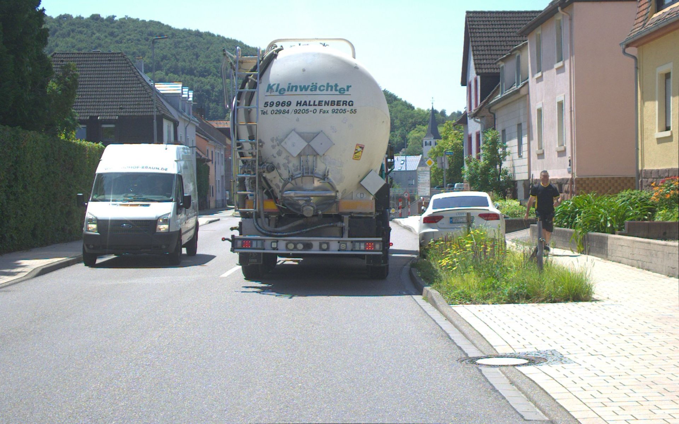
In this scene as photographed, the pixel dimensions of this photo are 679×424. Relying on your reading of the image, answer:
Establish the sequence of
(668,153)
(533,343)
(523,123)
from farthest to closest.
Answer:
(523,123) > (668,153) > (533,343)

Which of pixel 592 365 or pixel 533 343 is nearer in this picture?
pixel 592 365

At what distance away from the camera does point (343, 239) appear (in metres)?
17.9

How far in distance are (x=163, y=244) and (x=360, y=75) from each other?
802 centimetres

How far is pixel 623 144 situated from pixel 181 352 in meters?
29.9

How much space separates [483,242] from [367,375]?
35.4ft

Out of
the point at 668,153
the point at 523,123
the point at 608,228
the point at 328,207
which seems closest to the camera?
the point at 328,207

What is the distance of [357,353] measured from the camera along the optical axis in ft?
37.4

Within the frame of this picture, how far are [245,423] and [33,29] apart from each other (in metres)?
24.3

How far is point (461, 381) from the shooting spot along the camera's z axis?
9.68 meters

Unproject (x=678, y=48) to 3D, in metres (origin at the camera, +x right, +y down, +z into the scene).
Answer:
(8.04, -3.73, 28.50)

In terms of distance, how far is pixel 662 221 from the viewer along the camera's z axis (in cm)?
2714

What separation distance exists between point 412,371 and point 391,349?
1533 mm

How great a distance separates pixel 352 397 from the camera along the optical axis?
29.0 feet

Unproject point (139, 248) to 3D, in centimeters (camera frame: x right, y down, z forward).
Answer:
(-403, 82, 2470)

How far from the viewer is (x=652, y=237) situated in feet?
74.7

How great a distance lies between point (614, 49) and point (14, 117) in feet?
63.7

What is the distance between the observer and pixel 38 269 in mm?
21859

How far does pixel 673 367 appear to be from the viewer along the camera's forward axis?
9892mm

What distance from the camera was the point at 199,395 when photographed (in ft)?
29.2

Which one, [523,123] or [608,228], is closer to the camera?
[608,228]

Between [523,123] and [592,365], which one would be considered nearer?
[592,365]

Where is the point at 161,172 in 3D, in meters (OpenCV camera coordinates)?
(-3.74, -0.74, 25.82)
